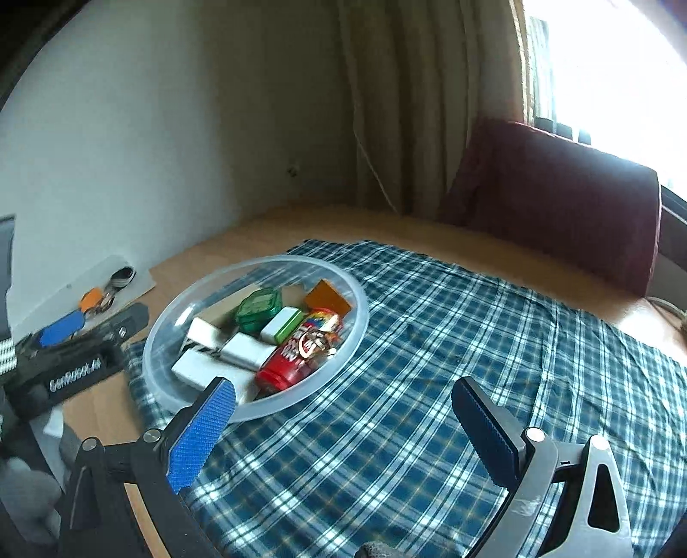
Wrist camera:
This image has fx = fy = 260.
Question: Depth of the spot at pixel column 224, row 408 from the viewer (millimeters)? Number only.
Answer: 84

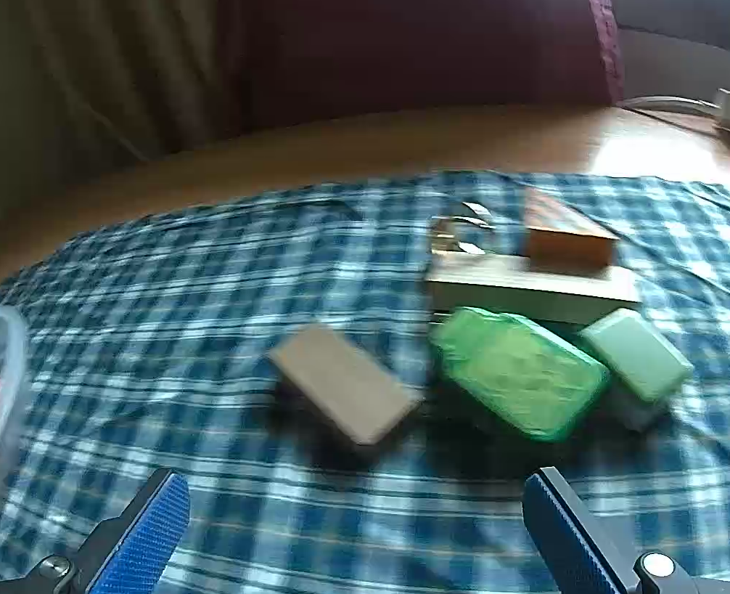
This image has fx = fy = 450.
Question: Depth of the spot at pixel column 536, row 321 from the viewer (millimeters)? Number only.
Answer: 180

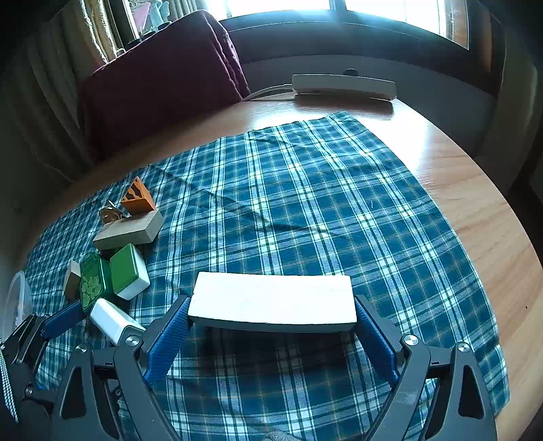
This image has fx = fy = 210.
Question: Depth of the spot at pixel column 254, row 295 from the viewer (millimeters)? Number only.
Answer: 107

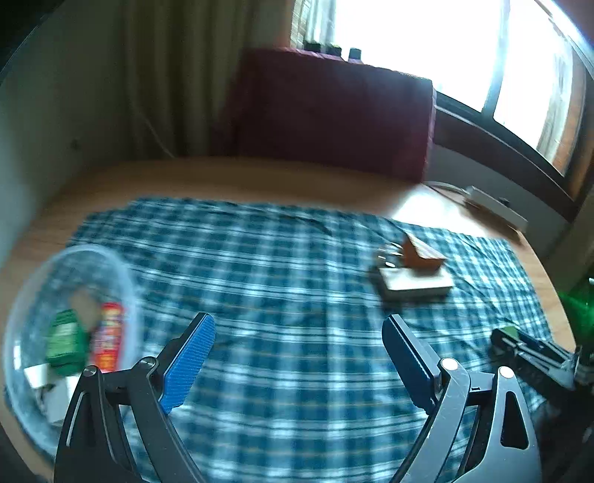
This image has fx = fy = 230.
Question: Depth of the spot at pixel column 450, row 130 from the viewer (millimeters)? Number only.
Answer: 478

